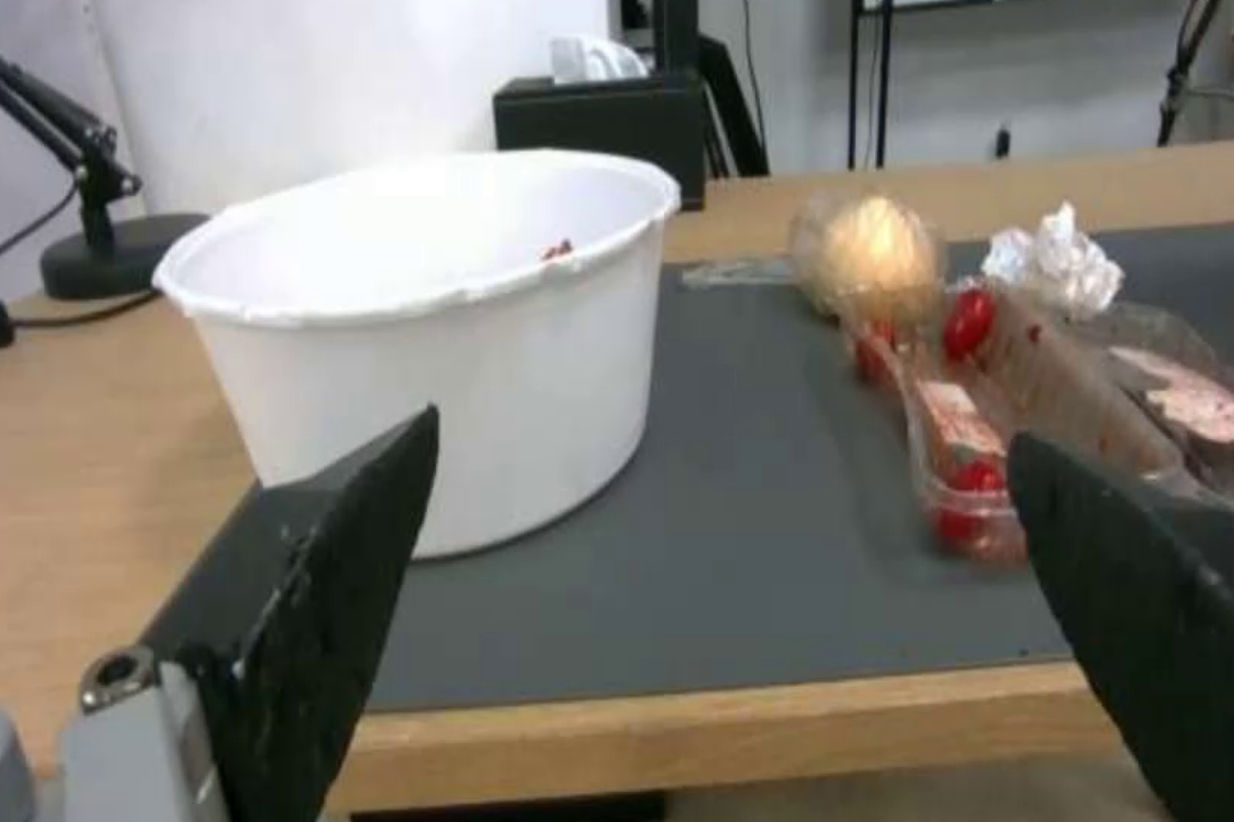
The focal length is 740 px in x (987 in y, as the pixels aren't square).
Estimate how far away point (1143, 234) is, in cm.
57.5
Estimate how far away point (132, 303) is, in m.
0.618
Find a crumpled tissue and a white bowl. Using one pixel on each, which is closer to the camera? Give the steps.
Crumpled tissue: pixel (1058, 256), depth ≈ 45.0 cm
White bowl: pixel (436, 330), depth ≈ 27.4 cm
Comparison: 27.4 < 45.0
Closer to the camera: white bowl
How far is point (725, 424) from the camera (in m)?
0.405
